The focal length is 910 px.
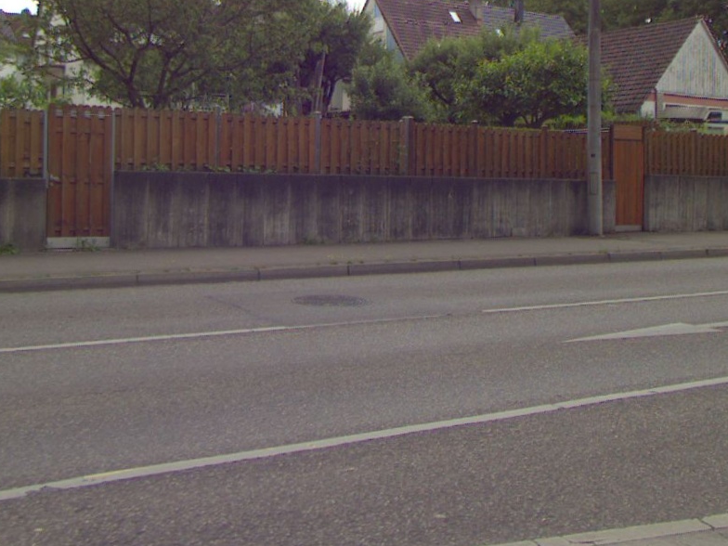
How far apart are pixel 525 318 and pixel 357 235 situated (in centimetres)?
714

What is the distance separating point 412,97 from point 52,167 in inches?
415

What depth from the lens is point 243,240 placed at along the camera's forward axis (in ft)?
48.3

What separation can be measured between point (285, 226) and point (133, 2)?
6.25 m

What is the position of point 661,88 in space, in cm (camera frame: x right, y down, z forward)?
(1452, -872, 4513)

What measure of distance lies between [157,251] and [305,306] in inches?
166

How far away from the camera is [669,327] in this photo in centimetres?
874

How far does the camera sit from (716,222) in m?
21.6

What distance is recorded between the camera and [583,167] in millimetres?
18662

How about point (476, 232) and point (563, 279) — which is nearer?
point (563, 279)

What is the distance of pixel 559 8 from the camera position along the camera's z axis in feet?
257

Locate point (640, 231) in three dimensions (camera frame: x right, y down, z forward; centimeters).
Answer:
(534, -80, 1823)

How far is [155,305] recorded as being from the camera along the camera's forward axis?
8960 mm

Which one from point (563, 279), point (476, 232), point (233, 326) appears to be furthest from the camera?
point (476, 232)

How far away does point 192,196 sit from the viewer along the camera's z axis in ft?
46.1

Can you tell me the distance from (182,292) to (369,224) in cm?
663

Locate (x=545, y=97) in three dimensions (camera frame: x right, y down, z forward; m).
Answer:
(5.42, -5.11, 27.48)

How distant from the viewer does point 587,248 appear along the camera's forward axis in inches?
590

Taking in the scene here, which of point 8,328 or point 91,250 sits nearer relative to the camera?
point 8,328

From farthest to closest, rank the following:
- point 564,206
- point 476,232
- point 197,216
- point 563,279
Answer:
1. point 564,206
2. point 476,232
3. point 197,216
4. point 563,279

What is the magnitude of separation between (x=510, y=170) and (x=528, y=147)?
0.63 metres

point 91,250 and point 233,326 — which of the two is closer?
point 233,326

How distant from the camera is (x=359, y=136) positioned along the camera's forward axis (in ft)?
52.4
